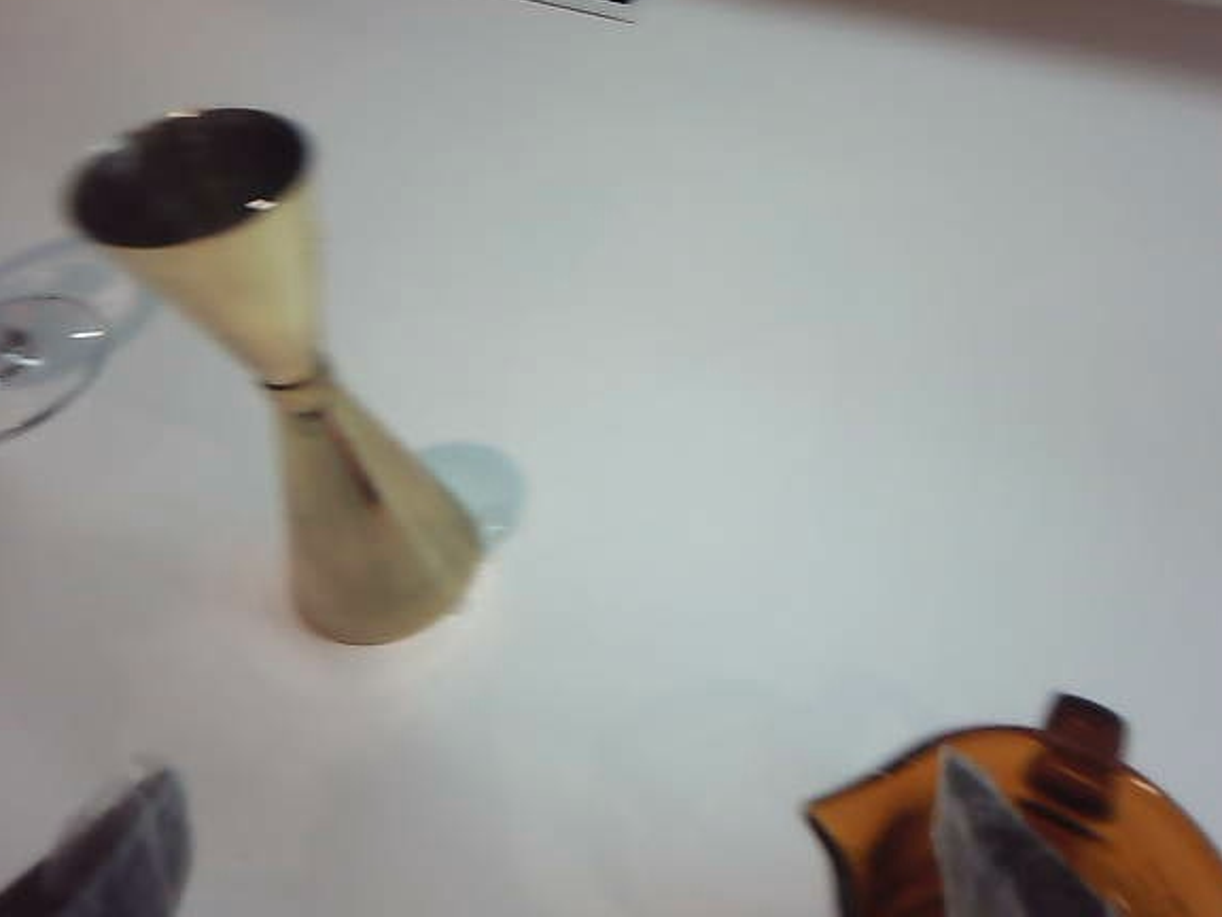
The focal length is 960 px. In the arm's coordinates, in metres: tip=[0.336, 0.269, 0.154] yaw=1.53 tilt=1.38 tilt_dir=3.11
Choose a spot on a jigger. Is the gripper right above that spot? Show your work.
Jigger: at (289, 389)
Where the gripper would land: below the image
Gap right in the image ~ -0.073 m
Gap up in the image ~ 0.107 m
Image right, in the arm's axes = (cos(yaw), sin(yaw)) = (cos(1.53), sin(1.53)) = (0.041, 0.999)
Image up, in the arm's axes = (-sin(yaw), cos(yaw)) = (-0.999, 0.041)
Move = gap right * image right + gap up * image up = -0.073 * (0.041, 0.999) + 0.107 * (-0.999, 0.041) = (-0.110, -0.069) m
Target = tip + move = (0.336, 0.269) + (-0.110, -0.069) = (0.226, 0.200) m
Length of the move = sqrt((-0.110)**2 + (-0.069)**2) = 0.130 m
Lined up (within 0.02 m)? 0.130 >= 0.02, so no
